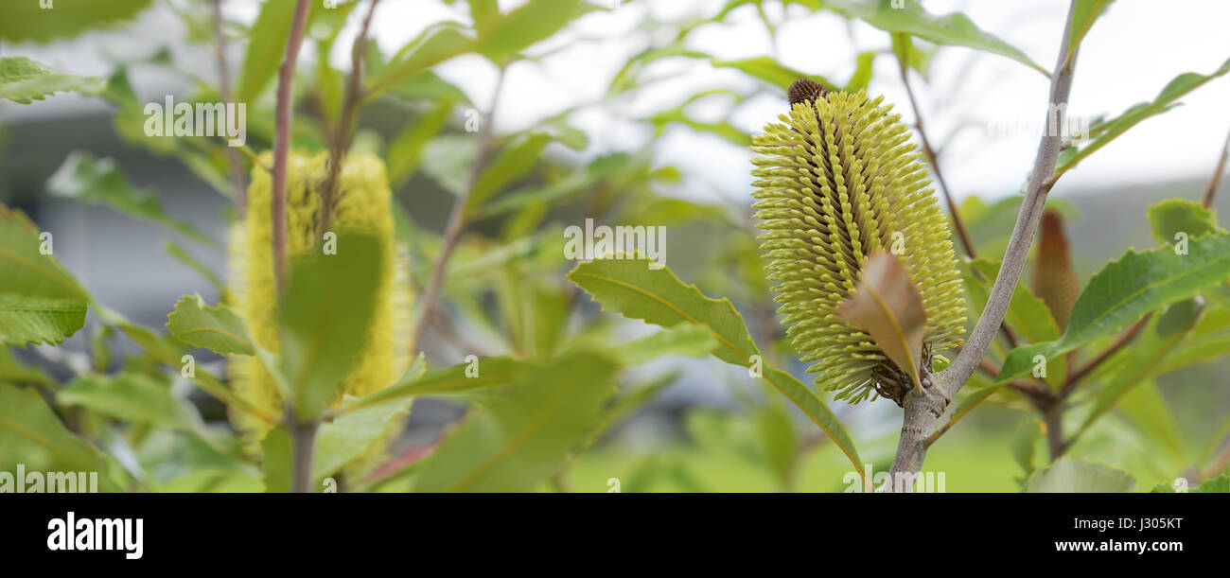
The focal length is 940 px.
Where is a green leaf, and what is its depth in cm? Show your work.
Position in the image: (704, 312)
Edge pixels: (590, 261), (861, 460)
Apparent size = √((861 − 590)² + (460 − 261)²) = 336 px
Physical size ≈ 10.7 cm
Distance from the camera = focal length × physical size / apparent size = 940 × 10.7 / 336 = 29.9 cm
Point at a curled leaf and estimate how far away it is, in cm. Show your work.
Position in the image: (888, 311)
Edge pixels: (869, 257), (918, 388)
Apparent size = √((918 − 869)² + (388 − 257)²) = 140 px
Physical size ≈ 3.9 cm
Distance from the camera = focal length × physical size / apparent size = 940 × 3.9 / 140 = 26.2 cm
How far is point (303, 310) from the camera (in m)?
0.241
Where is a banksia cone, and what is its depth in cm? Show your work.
Position in the image: (837, 232)
Edge pixels: (816, 84), (899, 404)
Apparent size = √((899 − 816)² + (404 − 84)²) = 331 px
Physical size ≈ 10.6 cm
Distance from the camera = focal length × physical size / apparent size = 940 × 10.6 / 331 = 30.1 cm
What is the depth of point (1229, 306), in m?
0.392
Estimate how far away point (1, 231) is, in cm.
29.1
